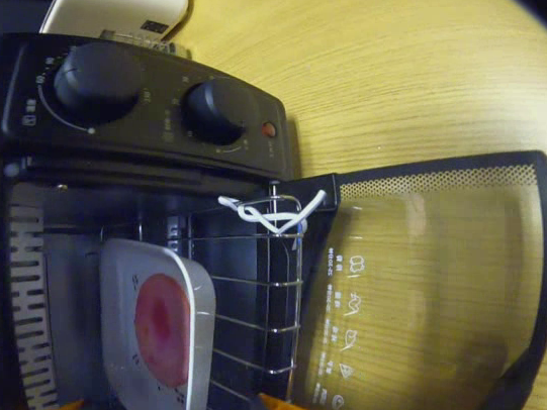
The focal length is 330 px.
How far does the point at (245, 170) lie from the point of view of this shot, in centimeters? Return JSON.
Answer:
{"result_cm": 16.6}
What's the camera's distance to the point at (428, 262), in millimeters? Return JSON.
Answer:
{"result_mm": 164}
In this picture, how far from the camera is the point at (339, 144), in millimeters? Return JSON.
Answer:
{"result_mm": 208}
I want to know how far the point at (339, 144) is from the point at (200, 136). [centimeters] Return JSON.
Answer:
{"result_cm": 9.6}
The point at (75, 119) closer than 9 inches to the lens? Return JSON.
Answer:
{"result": true}
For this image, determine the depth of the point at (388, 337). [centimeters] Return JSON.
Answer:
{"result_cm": 16.8}
